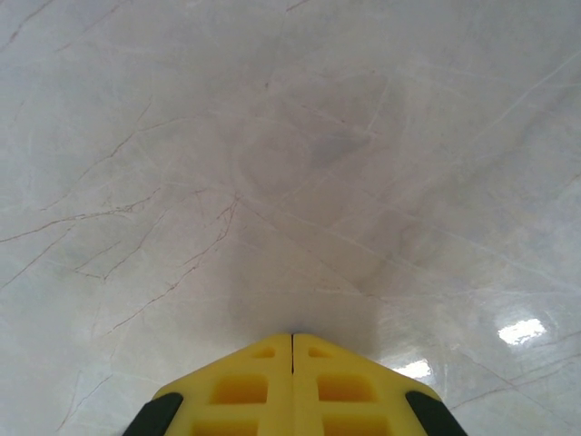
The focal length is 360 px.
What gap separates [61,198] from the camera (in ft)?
0.302

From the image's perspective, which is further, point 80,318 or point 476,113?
point 80,318

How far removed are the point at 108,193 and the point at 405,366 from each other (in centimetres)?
8.9

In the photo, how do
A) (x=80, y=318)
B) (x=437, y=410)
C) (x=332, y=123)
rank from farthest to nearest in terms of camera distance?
(x=80, y=318) > (x=332, y=123) > (x=437, y=410)

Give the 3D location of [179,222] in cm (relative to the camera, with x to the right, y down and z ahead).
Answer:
(-2.7, 0.1, 9.0)

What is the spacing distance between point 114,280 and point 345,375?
6.6cm

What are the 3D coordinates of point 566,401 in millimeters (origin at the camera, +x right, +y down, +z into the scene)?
(71, 46, 90)

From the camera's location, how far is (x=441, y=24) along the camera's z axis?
0.235 feet

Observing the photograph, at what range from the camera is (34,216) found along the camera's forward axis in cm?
9.4

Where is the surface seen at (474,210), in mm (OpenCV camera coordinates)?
(43, -2, 80)

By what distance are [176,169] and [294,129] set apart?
0.030 meters

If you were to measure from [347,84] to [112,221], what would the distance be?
0.067 meters

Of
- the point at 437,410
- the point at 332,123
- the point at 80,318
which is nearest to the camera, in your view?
the point at 437,410

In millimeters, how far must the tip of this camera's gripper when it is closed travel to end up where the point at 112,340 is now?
52

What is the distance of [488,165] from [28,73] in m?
0.109

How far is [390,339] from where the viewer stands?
0.300 feet

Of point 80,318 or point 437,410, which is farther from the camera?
point 80,318

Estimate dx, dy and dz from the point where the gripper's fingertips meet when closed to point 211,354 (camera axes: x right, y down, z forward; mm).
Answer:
(-22, 3, 6)

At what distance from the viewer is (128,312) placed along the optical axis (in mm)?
99

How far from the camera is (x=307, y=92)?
7.8 centimetres

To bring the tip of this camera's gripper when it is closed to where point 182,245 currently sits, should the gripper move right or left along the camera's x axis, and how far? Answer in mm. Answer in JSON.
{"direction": "left", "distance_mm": 28}

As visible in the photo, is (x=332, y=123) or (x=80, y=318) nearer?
(x=332, y=123)

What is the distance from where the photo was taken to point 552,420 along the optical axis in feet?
0.301

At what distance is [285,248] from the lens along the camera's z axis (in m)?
0.088

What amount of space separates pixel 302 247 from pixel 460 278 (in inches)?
1.52

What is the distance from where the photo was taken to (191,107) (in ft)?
0.269

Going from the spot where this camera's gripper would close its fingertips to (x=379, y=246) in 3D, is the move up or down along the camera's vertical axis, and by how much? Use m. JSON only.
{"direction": "up", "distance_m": 0.029}
